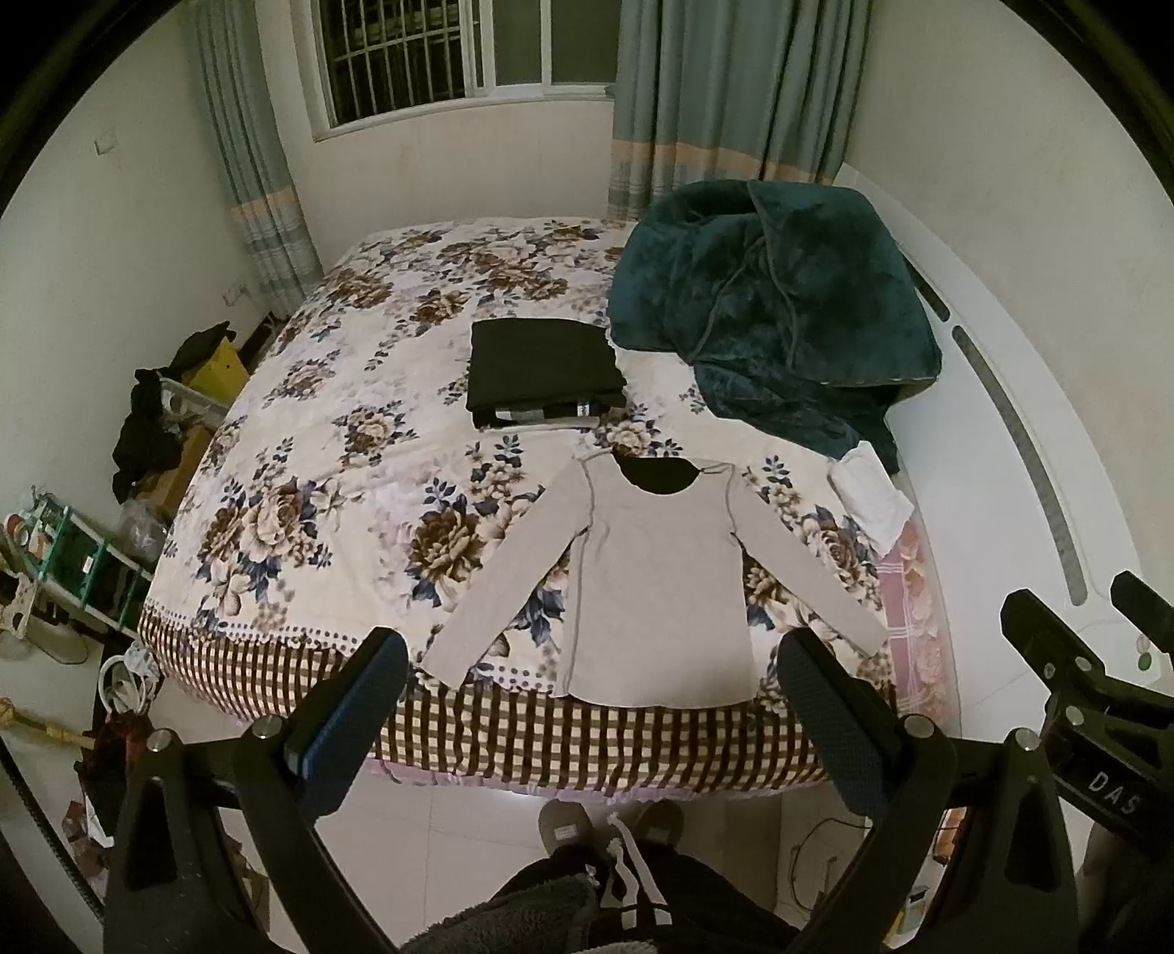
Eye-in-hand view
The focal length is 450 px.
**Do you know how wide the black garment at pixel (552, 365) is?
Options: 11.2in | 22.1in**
11.2in

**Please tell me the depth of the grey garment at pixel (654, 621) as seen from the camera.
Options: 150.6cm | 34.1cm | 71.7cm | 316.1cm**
71.7cm

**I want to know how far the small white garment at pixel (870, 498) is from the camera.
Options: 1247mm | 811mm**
811mm

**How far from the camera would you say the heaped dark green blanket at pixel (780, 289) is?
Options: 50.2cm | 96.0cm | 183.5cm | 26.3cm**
96.0cm

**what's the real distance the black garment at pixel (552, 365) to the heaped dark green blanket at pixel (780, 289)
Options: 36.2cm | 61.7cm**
61.7cm

